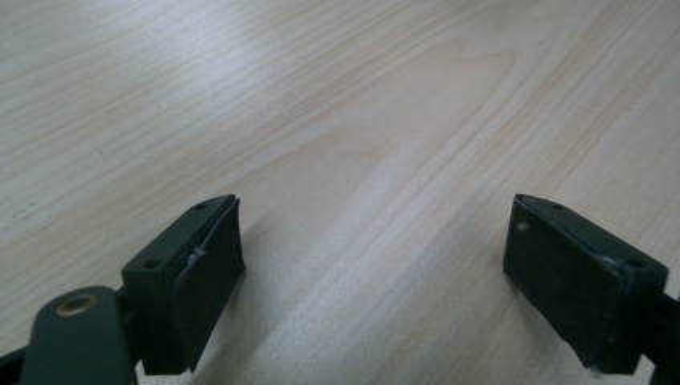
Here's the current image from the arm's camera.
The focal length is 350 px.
> Guess how far the spot at pixel (61, 167) is from the lens. (Unit: metres) No need to be exact. Just the number.
0.12
> how far away is the spot at pixel (26, 153) from the camera in this shot
(Unit: metres) No need to be exact. Just the number.
0.13
> Compute the depth of the spot at pixel (582, 21) in camera coordinates. (Unit: metres) No need to be exact. Just the number.
0.16
> Checking: how far is the spot at pixel (315, 348) from my camera right now in metres? No need to be exact. Just the number.
0.10
> Is distance camera to the spot at pixel (507, 129) smaller than 0.3 m?
Yes.
> Please report the distance between the lens and the spot at pixel (310, 199). (Unit: metres) No need to be exact. Just the number.
0.12
> What depth would a depth sensor at the camera report for the spot at pixel (47, 121) in metres? No need to be exact. Just the number.
0.13
